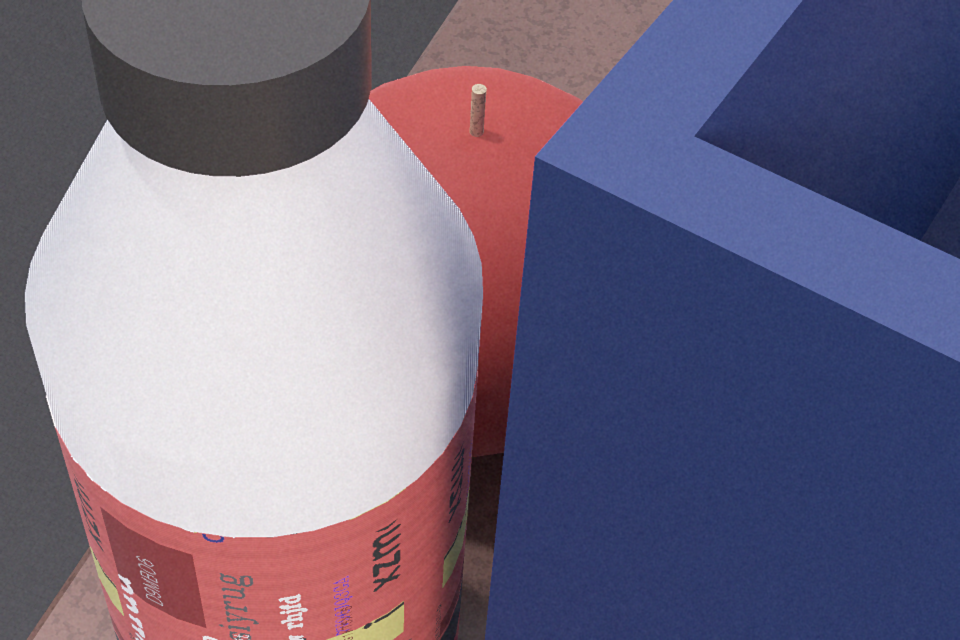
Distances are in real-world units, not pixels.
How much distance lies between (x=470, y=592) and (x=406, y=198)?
12.9 cm

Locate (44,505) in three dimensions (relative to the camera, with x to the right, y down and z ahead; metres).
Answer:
(-0.344, 0.147, 1.239)

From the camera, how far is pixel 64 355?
0.612 ft

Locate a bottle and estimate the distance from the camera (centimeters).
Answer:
[259, 334], 17.6 centimeters

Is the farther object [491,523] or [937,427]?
[491,523]

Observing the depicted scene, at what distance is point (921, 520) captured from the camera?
5.28 inches

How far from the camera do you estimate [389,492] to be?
198 millimetres

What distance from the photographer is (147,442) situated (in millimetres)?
183

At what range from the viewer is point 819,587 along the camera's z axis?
0.490 feet

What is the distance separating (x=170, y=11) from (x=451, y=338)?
54 millimetres

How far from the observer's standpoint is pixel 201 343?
176 millimetres

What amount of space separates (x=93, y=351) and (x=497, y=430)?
111 millimetres

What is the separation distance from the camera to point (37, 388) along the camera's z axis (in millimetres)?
1309

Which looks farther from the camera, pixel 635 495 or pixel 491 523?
pixel 491 523

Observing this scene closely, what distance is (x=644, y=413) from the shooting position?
0.480 feet

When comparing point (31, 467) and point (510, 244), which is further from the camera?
point (31, 467)

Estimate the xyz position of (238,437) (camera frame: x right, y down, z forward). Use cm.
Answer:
(-2.8, 1.4, 18.1)

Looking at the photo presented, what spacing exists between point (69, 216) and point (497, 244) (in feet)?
0.31
